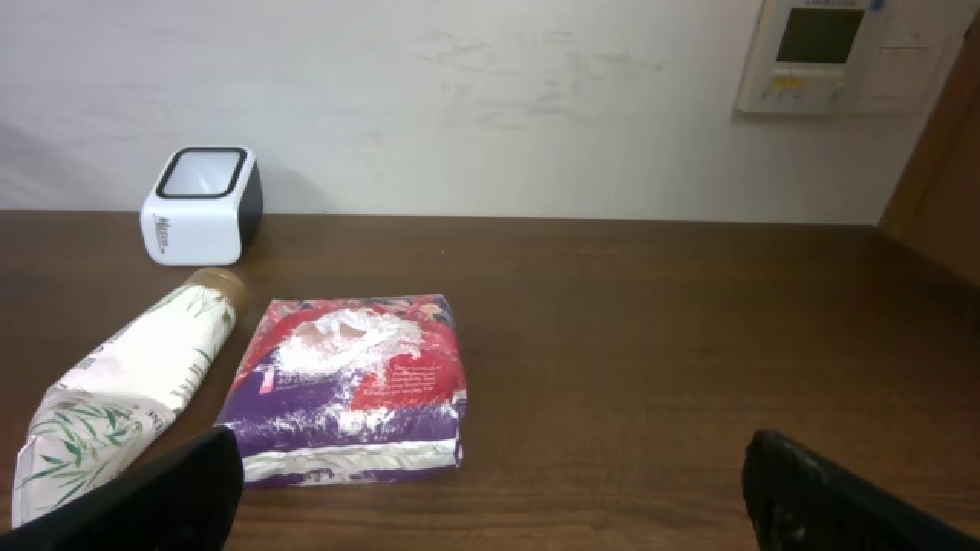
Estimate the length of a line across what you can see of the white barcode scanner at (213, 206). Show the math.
Physical size ~ 11.4 cm
Edge pixels: (144, 206), (262, 206)
Size in pixels = 262 - 144 = 118 px
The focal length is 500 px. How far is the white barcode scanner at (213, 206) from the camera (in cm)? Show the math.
Depth = focal length * physical size / size in pixels = 500 * 11.4 / 118 = 48.3 cm
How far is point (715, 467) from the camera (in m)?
0.305
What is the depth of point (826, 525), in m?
0.072
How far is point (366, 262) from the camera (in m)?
0.519
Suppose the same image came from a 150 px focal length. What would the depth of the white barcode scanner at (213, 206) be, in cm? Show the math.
Depth = focal length * physical size / size in pixels = 150 * 11.4 / 118 = 14.5 cm
